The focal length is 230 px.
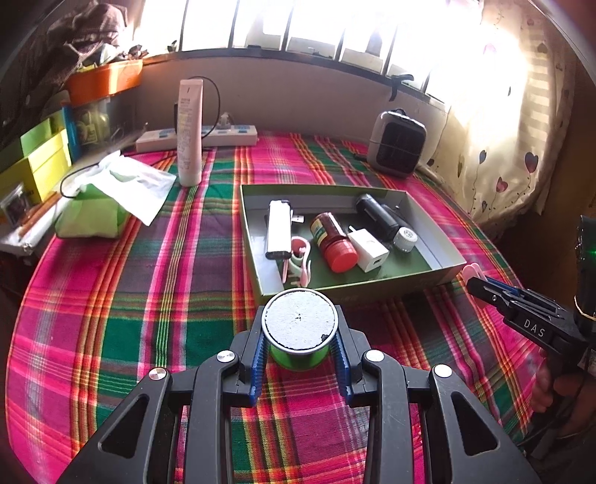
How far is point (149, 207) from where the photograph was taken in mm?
219

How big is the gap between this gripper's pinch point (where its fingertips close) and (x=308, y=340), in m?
0.037

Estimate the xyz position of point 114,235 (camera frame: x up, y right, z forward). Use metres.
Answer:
(0.019, -0.198, 0.191)

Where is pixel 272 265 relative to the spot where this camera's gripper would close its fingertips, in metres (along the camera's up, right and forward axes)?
(0.023, -0.023, 0.080)

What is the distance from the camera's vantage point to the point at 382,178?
0.418 metres

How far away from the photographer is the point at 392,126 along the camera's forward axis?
378 millimetres

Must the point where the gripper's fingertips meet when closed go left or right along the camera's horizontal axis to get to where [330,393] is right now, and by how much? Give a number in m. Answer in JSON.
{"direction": "right", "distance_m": 0.024}

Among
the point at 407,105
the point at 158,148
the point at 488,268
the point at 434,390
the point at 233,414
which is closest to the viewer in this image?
the point at 434,390

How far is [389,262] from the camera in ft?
0.802

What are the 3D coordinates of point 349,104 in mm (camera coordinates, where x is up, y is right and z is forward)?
(402, 142, 517)

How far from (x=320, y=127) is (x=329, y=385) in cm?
60.5

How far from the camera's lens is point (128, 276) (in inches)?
6.72

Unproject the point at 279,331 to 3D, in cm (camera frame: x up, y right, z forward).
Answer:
(-3.4, -0.8, 9.7)

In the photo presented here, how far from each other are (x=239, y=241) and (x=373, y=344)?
0.160 m

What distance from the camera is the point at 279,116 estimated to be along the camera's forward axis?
528 millimetres

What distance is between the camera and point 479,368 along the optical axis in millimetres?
160

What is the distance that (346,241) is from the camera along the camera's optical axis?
0.209m

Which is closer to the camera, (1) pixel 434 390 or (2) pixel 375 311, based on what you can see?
(1) pixel 434 390

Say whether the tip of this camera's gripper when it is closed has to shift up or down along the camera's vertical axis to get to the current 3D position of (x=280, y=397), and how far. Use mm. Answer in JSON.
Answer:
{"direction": "down", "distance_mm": 63}

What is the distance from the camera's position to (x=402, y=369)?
0.068 meters

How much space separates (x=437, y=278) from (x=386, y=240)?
0.079m

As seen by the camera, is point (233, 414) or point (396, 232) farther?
point (396, 232)

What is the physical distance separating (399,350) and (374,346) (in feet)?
0.082

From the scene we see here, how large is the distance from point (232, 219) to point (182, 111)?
15.5cm

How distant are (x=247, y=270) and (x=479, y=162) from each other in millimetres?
694

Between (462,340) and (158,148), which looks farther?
(158,148)

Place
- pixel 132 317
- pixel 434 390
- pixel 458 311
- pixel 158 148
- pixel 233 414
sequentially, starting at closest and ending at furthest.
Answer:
1. pixel 434 390
2. pixel 233 414
3. pixel 132 317
4. pixel 458 311
5. pixel 158 148
